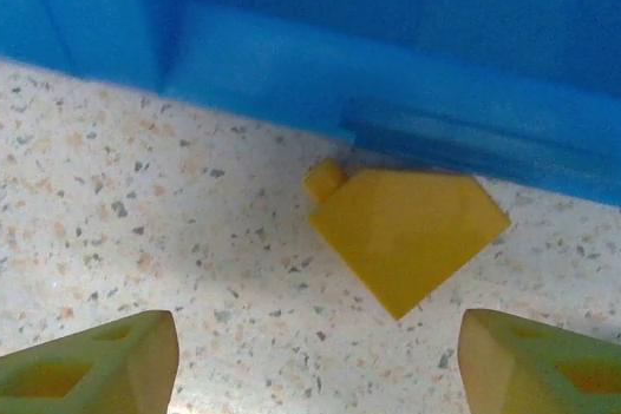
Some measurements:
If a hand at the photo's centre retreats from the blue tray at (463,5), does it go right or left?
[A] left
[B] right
A
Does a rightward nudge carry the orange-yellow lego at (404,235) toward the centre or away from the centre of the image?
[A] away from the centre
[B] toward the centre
A
